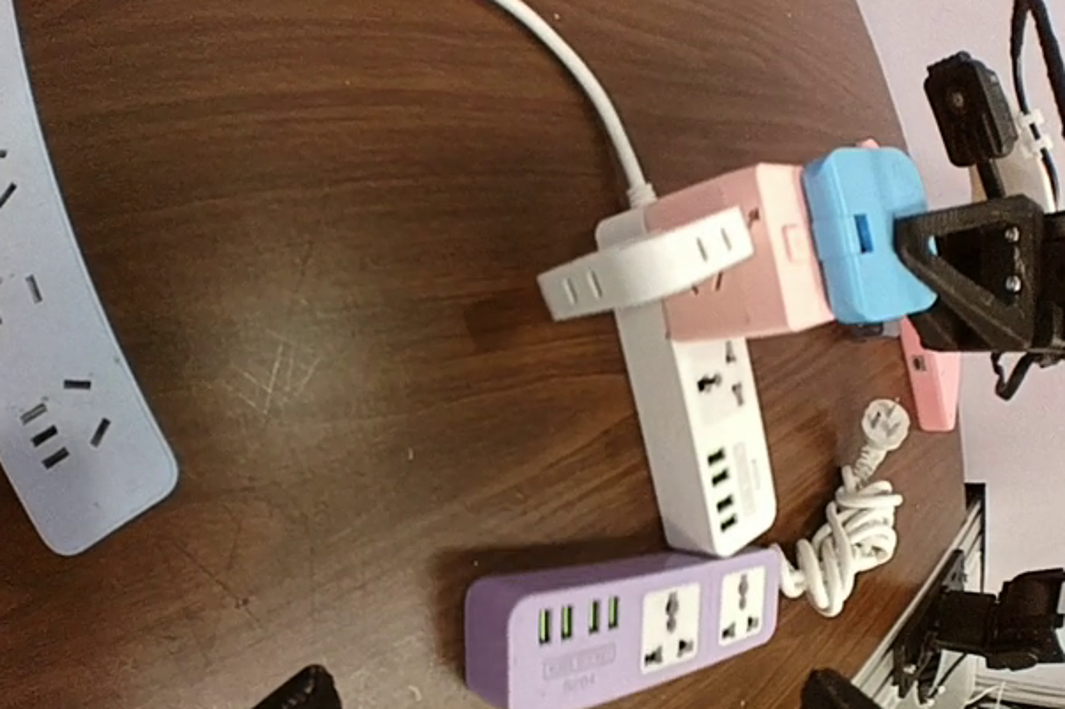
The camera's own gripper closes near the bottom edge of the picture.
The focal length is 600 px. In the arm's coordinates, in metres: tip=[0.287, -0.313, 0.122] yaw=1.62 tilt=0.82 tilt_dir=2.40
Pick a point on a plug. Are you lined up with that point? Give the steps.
Plug: at (864, 237)
Spot straight below the gripper: (360, 587)
Gap right in the picture ≈ 0.133 m
Gap up in the picture ≈ 0.121 m
Picture right, in the arm's axes = (cos(yaw), sin(yaw)) = (cos(1.62), sin(1.62)) = (-0.049, 0.999)
Picture up, in the arm's axes = (-sin(yaw), cos(yaw)) = (-0.999, -0.049)
Move = gap right · picture right + gap up · picture up = 0.133 · (-0.049, 0.999) + 0.121 · (-0.999, -0.049) = (-0.127, 0.127) m
New position = tip + move = (0.287, -0.313) + (-0.127, 0.127) = (0.160, -0.186) m
Length of the move = √((-0.127)² + 0.127²) = 0.180 m
Lined up (within 0.02 m)? 0.180 ≥ 0.02, so no
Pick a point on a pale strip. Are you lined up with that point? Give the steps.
Pale strip: at (61, 398)
Spot straight below the gripper: (360, 587)
Gap right in the picture ≈ -0.094 m
Gap up in the picture ≈ 0.055 m
Picture right, in the arm's axes = (cos(yaw), sin(yaw)) = (cos(1.62), sin(1.62)) = (-0.049, 0.999)
Picture up, in the arm's axes = (-sin(yaw), cos(yaw)) = (-0.999, -0.049)
Move = gap right · picture right + gap up · picture up = -0.094 · (-0.049, 0.999) + 0.055 · (-0.999, -0.049) = (-0.050, -0.097) m
New position = tip + move = (0.287, -0.313) + (-0.050, -0.097) = (0.237, -0.410) m
Length of the move = √((-0.050)² + (-0.097)²) = 0.109 m
Lined up (within 0.02 m)? 0.109 ≥ 0.02, so no
